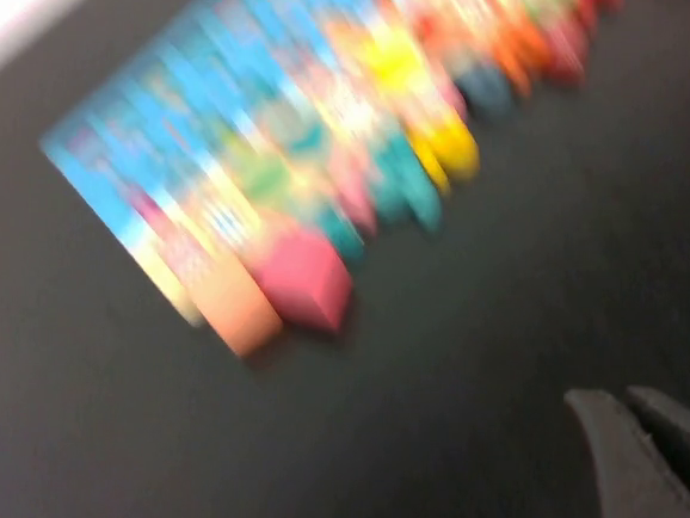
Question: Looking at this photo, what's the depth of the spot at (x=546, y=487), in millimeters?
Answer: 311 mm

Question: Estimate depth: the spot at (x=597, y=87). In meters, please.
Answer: 0.432 m

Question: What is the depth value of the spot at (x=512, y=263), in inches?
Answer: 14.9 in

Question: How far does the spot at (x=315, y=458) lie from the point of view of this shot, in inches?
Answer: 13.6 in

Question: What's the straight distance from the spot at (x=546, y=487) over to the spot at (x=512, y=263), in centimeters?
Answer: 11.6 cm

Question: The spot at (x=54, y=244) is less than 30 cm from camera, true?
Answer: no

